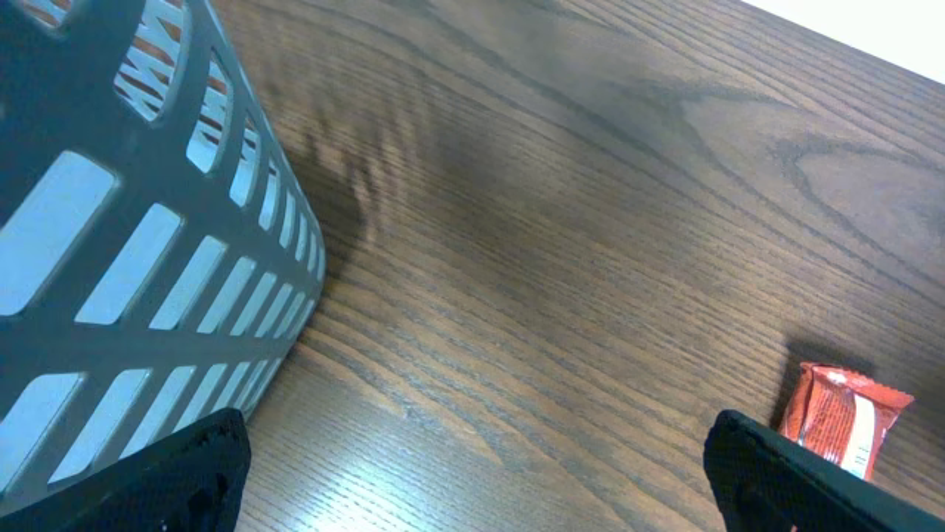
Distance from the claw tips to the orange wrapper is estimated at 10 in.
